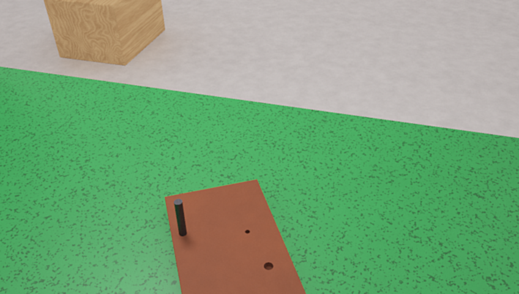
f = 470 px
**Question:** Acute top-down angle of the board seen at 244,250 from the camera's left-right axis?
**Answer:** 74 deg

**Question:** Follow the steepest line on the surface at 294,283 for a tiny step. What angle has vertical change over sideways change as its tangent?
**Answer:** 0 deg

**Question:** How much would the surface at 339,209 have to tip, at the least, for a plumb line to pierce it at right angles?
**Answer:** 0 deg

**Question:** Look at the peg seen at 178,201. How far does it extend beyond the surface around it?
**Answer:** 2 inches

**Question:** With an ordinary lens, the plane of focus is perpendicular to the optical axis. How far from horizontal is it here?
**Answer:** 53 deg

